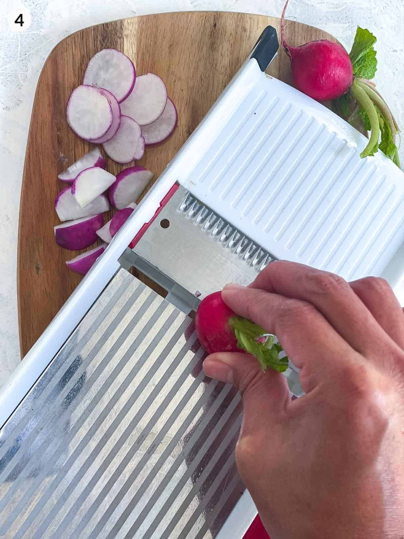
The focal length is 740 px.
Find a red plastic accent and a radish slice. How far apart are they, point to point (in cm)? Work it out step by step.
Red plastic accent: at (154, 217), depth: about 39.9 cm
Radish slice: at (89, 113), depth: about 45.5 cm
Gap across the image: about 8.1 cm
Depth gap = 45.5 - 39.9 = 5.6 cm
Straight-line distance = sqrt(gap across the image^2 + depth gap^2) = sqrt(8.1^2 + 5.6^2) = 9.8 cm
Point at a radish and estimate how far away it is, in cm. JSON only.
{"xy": [235, 334], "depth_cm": 37.1}
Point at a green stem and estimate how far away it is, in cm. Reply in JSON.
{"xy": [371, 115], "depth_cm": 44.6}
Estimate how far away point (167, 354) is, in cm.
37.9
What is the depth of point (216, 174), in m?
0.410
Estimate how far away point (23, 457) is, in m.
0.362
